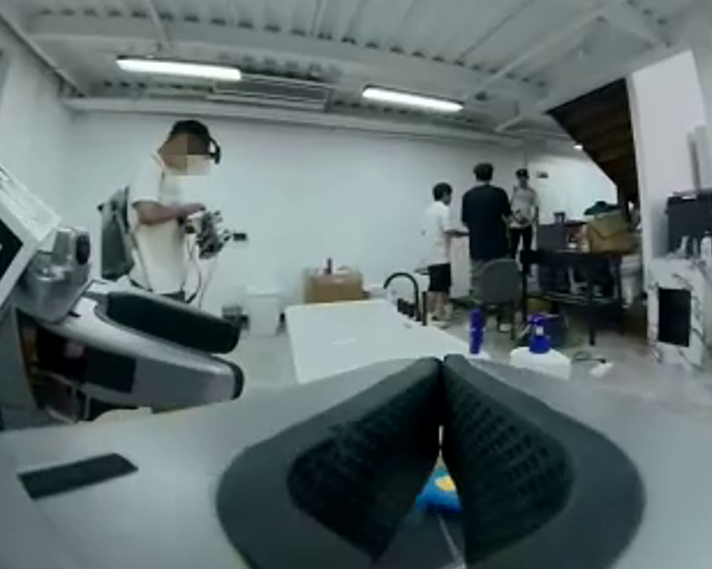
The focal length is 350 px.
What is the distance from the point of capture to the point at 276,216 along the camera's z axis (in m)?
4.878

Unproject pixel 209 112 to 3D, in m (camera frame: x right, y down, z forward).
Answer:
(-2.003, -2.103, 4.167)

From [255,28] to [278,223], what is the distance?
2570 mm

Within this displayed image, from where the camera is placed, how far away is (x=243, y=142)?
4.596m

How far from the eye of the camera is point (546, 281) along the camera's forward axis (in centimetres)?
433.7

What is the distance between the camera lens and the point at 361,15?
2.591 meters

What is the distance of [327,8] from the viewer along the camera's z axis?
2.522m

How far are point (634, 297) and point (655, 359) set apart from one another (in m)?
1.066

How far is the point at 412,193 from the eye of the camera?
526.6 centimetres

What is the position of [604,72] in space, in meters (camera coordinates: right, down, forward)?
(2.701, -2.230, 2.719)

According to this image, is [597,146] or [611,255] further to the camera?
[597,146]

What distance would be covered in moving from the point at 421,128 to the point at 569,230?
8.702 feet

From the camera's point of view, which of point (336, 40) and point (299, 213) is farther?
point (299, 213)

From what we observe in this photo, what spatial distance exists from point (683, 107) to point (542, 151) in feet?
9.171

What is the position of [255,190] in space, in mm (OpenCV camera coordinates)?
(-1413, -1228, 4758)

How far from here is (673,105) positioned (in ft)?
9.076

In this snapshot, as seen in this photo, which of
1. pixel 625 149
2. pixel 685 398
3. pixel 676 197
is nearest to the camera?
pixel 685 398

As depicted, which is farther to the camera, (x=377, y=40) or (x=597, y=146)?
(x=597, y=146)

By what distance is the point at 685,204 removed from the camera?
2397mm

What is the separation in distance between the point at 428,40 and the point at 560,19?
1.384m

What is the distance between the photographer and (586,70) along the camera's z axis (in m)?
2.933

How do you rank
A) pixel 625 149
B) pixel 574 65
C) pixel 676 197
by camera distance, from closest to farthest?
pixel 676 197 → pixel 574 65 → pixel 625 149

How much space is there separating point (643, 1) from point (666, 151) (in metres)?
1.851
